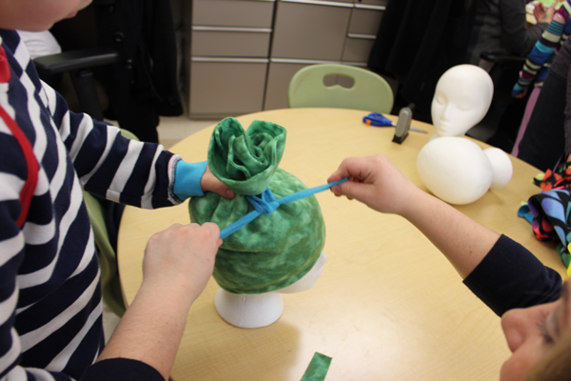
- check: width of the green fleece hat < 50 cm?
= Yes.
- which one is more distant the green fleece hat or the blue scissors
= blue scissors
- If you measured straight from the white mannequin head at pixel [263, 301] to the blue scissors at pixel [383, 122] with a ruler, what would you get in cm? Leave out the unit.
= 84.7
